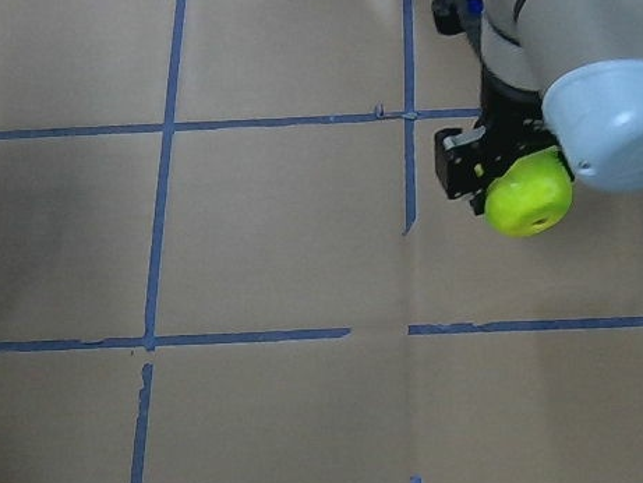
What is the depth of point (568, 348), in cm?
86.8
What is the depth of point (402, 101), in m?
0.99
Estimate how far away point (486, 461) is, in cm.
82.8
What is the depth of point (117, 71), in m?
1.03
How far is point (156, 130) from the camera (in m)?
0.99
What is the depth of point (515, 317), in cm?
88.3
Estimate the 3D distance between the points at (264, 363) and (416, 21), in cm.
41.6
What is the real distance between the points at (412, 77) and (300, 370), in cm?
34.0
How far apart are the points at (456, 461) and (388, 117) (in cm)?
36.6
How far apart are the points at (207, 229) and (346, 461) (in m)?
0.27
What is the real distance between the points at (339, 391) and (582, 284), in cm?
24.4
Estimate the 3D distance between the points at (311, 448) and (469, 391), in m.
0.15
